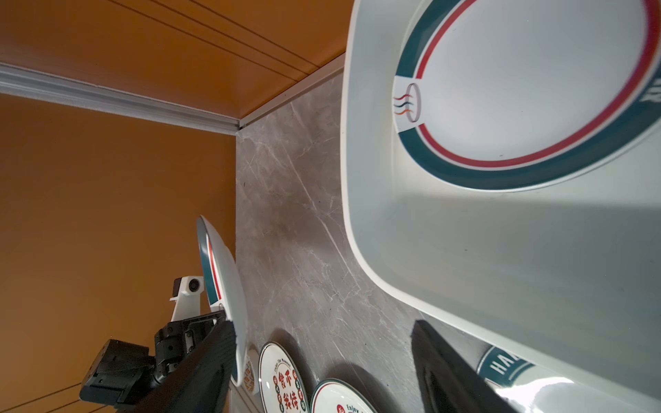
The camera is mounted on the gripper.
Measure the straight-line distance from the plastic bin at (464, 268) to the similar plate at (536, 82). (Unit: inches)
Close to 6.5 inches.
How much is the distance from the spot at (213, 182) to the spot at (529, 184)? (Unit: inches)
28.5 inches
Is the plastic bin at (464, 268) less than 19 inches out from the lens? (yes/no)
yes
